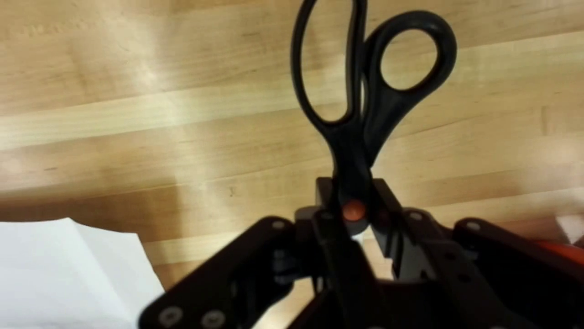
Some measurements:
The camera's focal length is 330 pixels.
Camera-to-spot at <411, 115> range? (Unit: cm)

26.9

Tell me the distance from the camera to the paper at pixel <50, 273>. (Unit: cm)

30.6

How far does the camera sit from the black scissors at pixel <349, 148>? (Unit: cm)

15.2

Work out how far the pivot at pixel <354, 210> is from the camera's viewpoint. (Unit: cm)

15.7

i need the depth for the spot at <380, 162>
(Unit: cm)

28.6

i need the depth for the spot at <101, 251>
(Unit: cm)

28.6

